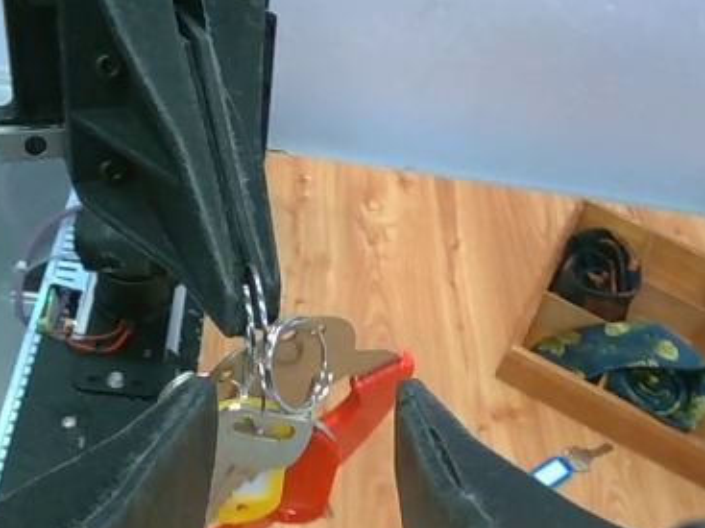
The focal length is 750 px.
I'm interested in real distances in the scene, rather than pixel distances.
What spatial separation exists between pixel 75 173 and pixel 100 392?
0.444 m

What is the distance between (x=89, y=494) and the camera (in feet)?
0.279

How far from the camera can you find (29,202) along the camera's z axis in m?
0.738

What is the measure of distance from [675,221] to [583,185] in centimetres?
12.3

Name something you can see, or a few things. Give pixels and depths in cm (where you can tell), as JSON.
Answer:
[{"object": "keyring", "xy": [285, 358]}, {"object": "wooden tray", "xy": [631, 419], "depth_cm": 66.9}, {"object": "blue-tagged key", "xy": [558, 467], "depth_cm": 65.7}, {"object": "yellow-headed key", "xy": [243, 467], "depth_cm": 16.7}]

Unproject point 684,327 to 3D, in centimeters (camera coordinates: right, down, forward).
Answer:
(34.1, 6.6, 76.9)

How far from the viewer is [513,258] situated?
0.834 metres

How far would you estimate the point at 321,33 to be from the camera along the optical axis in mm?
825

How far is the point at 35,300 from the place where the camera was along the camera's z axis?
0.661m

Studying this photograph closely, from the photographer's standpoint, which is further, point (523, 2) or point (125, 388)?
point (523, 2)

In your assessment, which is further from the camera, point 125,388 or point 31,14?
point 125,388

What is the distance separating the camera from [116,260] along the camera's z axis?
0.586 m

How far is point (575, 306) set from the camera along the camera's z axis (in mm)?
735

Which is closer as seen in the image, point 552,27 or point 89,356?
point 89,356

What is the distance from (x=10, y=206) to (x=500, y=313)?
0.503 metres

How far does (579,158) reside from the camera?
0.959 m

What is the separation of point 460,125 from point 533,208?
13.3 cm

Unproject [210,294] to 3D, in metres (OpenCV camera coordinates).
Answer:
(-0.033, 0.007, 0.174)
